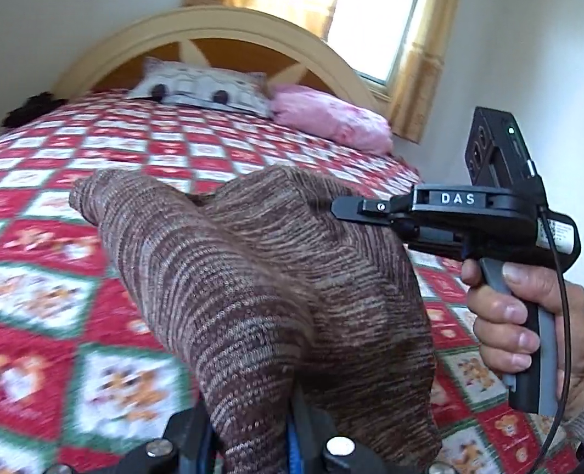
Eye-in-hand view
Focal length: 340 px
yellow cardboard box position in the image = No yellow cardboard box in view
3D distance between pixel [241, 46] and pixel [471, 88] (m) = 1.6
closer to viewer pixel [517, 288] vs the bed at [2, 275] = pixel [517, 288]
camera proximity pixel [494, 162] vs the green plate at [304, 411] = Not found
deeper of pixel [366, 71] and the pink pillow = pixel [366, 71]
cat-face pillow position in the image = [200, 86]
